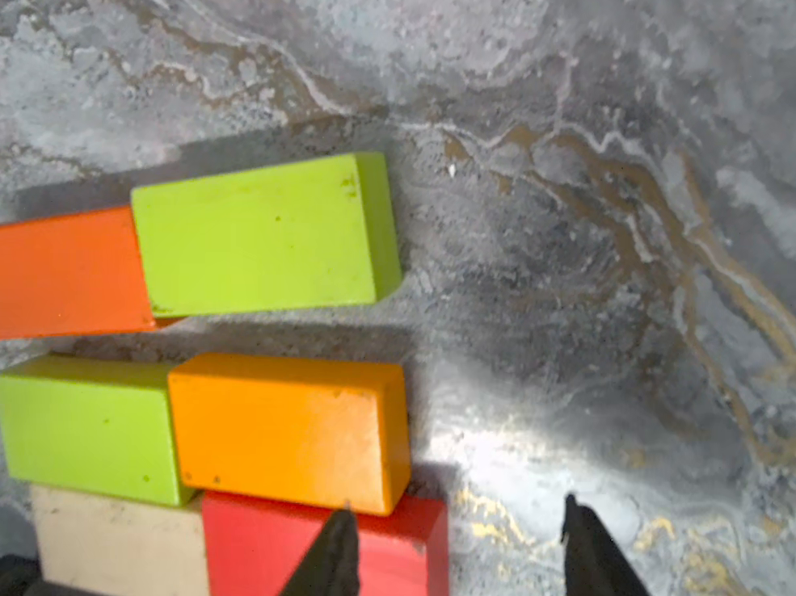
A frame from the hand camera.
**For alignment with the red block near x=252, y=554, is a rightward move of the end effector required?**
No

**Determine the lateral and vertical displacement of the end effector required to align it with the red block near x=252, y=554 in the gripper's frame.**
Left: 53 mm, then down: 38 mm

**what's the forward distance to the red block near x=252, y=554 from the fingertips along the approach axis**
23 mm

